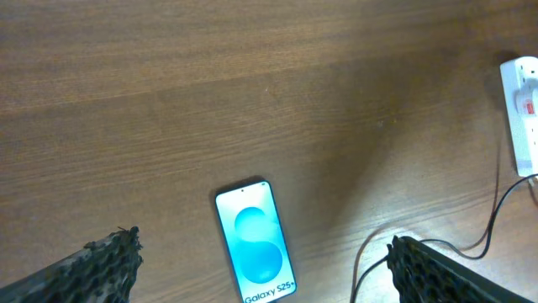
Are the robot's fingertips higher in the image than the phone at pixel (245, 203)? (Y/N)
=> N.
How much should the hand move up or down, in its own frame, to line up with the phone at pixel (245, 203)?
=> It's 14.1 cm down.
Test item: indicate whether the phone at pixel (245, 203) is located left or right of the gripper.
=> Looks like left.
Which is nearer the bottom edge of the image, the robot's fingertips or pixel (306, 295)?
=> Pixel (306, 295) is closer to the bottom edge than the robot's fingertips.
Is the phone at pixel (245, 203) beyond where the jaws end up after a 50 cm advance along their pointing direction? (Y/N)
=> N.
